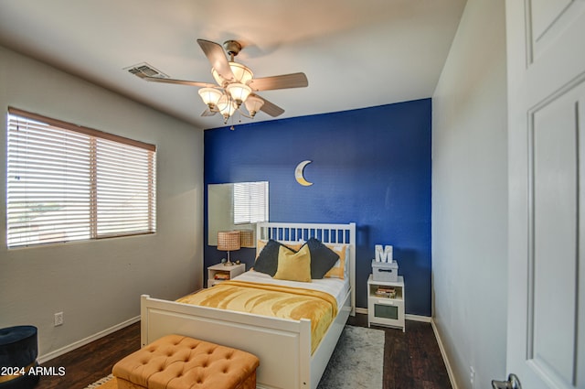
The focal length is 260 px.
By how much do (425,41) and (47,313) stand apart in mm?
4056

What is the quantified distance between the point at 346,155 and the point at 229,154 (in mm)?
1939

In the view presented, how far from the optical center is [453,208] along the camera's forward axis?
211cm

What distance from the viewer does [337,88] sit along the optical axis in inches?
115

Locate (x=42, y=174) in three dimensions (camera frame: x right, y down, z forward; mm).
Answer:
(-2303, -185, 2400)

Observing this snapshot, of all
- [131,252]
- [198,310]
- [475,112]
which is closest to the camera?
[475,112]

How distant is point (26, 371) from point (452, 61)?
411 centimetres

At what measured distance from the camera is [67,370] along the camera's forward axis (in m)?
2.25

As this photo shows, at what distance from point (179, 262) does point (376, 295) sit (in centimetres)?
282

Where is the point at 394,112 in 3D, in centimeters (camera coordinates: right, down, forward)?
(133, -107, 339)

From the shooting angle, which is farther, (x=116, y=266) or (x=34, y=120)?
(x=116, y=266)

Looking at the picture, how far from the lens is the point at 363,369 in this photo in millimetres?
2266

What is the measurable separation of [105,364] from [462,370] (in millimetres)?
2935

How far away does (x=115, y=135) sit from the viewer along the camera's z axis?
3035mm

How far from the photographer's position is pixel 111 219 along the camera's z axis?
9.87ft

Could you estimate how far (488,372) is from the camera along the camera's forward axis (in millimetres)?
1343

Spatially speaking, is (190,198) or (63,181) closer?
(63,181)

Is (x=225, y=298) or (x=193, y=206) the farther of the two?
(x=193, y=206)

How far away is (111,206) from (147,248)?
71 cm

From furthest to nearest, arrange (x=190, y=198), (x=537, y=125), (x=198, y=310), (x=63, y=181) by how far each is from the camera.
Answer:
(x=190, y=198) > (x=63, y=181) > (x=198, y=310) > (x=537, y=125)

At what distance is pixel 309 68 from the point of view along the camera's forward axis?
247 cm

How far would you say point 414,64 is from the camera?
7.94 ft

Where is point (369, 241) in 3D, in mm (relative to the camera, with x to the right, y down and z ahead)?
(1025, 618, 3457)
